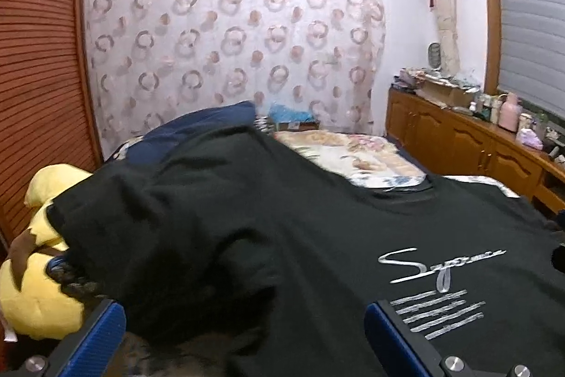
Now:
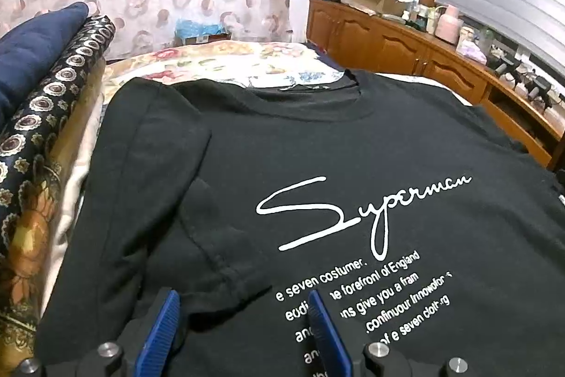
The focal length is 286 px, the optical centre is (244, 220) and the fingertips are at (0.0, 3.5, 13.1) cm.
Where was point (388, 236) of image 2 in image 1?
[448, 282]
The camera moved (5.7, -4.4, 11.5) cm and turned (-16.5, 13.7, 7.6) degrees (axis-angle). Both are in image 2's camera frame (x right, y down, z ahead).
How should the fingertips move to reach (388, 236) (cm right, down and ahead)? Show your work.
In image 1: (448, 282)
Lens distortion: too large to triangulate
Depth by eye ~ 15.3 cm
Right of the camera ~ 8.5 cm
Down from the camera ~ 1.0 cm
From the fingertips = (right, down, depth) - fingertips = (8.5, 1.0, 15.3) - (0.0, 3.5, 13.1) = (8.5, -2.5, 2.2) cm
If I closed now, would that point be between the fingertips? no
